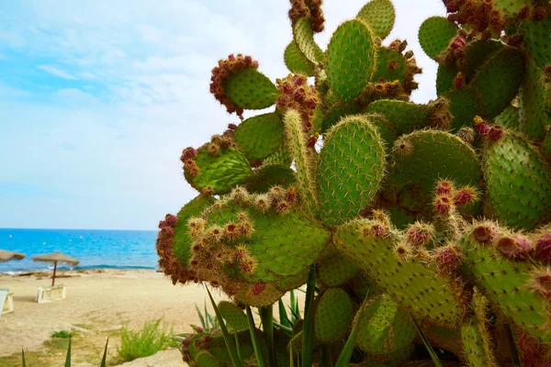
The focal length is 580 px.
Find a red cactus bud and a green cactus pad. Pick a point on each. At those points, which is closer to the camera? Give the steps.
Red cactus bud: at (515, 247), depth ~ 104.3 cm
Green cactus pad: at (399, 273), depth ~ 133.6 cm
Compare the depths: 104.3 < 133.6
Answer: red cactus bud
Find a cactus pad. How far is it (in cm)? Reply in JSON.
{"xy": [349, 169], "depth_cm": 153.7}
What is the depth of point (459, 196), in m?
1.338
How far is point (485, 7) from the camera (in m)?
1.579
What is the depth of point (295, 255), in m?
1.560
